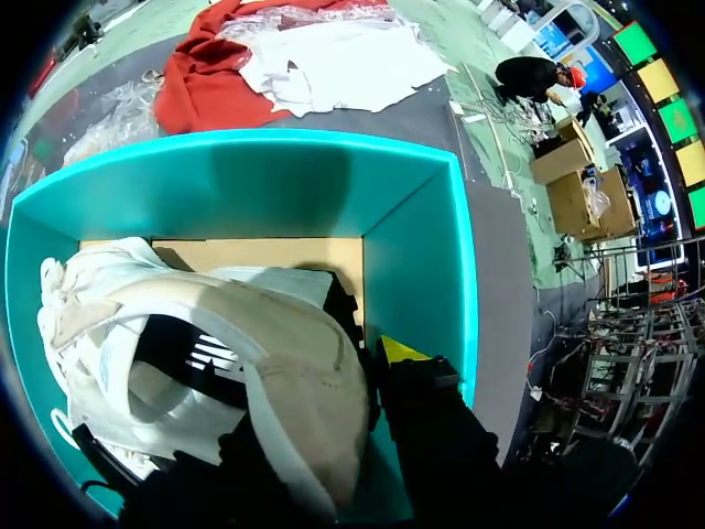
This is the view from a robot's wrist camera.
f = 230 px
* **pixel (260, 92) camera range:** 98 cm
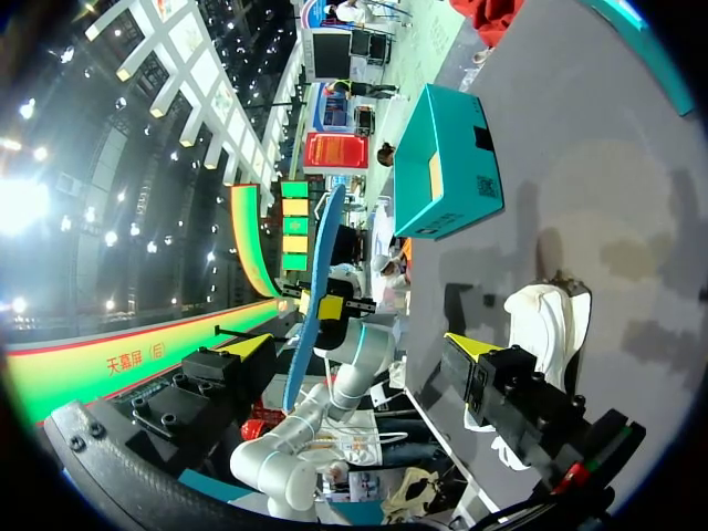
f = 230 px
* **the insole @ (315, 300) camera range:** 22 cm
